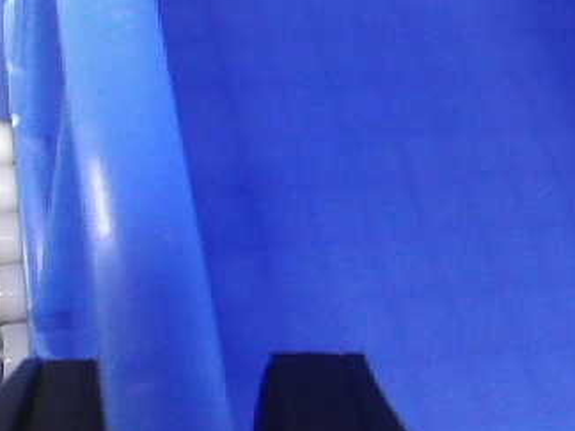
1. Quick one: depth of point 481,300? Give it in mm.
Approx. 308 mm
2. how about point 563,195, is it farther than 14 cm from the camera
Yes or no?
Yes
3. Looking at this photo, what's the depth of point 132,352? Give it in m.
Approx. 0.107 m
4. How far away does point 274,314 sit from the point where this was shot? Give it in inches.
Approx. 12.9 in
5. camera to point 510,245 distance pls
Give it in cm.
Approx. 32.2 cm
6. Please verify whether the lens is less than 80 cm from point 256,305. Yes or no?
Yes
